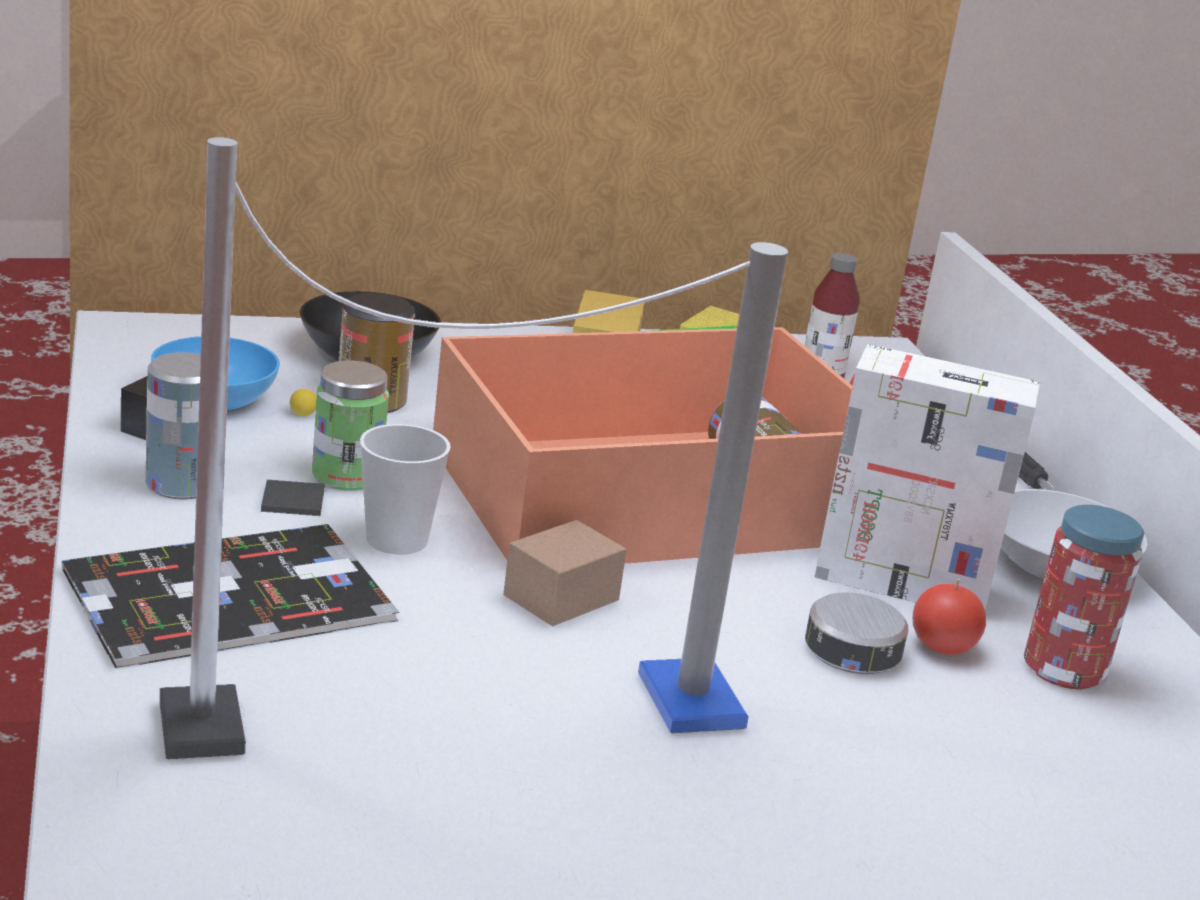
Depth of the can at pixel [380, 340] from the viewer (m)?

1.81

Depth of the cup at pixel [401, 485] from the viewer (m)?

1.55

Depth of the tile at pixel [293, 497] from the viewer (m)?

1.65

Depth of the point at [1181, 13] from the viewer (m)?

4.61

